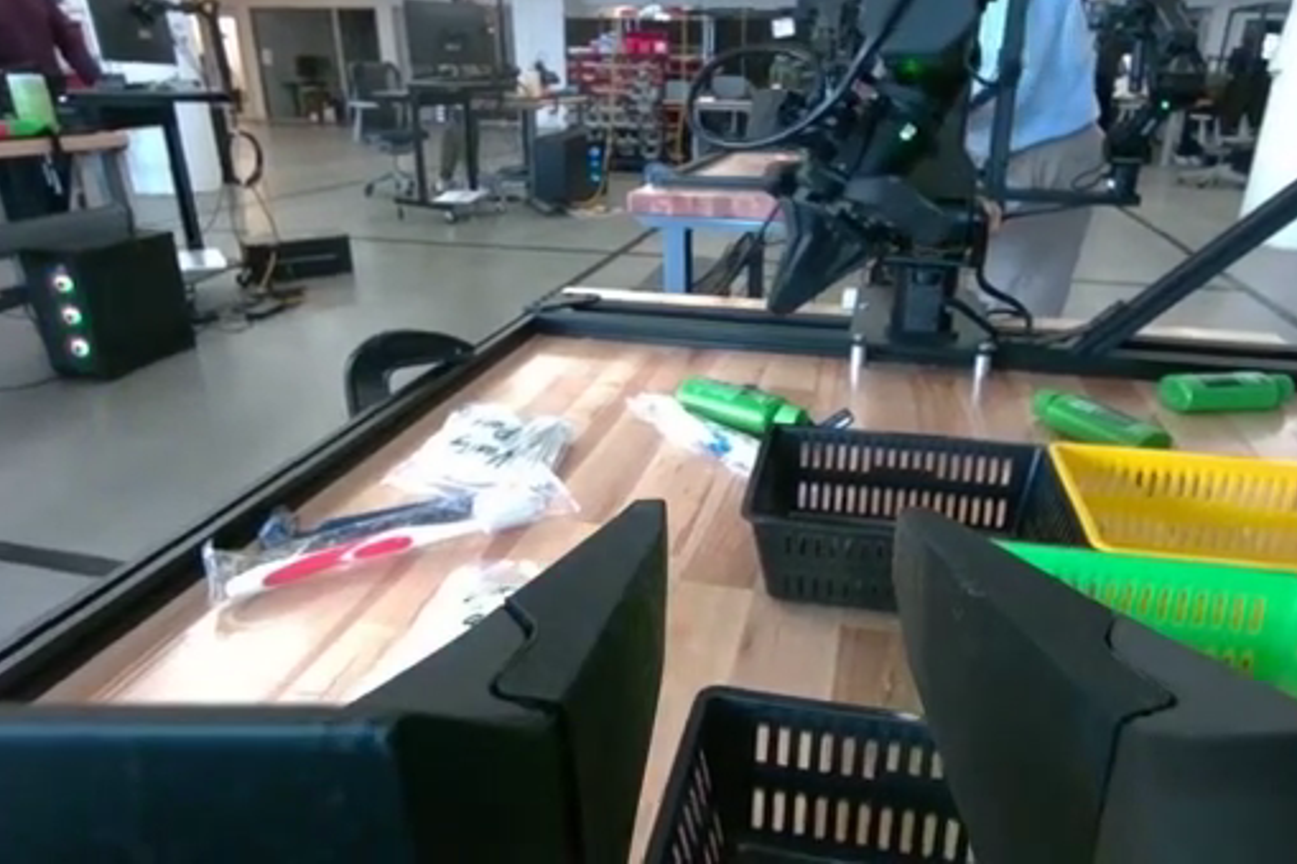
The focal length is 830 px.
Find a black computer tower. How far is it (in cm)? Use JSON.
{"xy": [105, 289], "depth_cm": 279.9}
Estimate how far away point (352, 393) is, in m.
0.637
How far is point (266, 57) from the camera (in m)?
4.271
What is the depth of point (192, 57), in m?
3.518
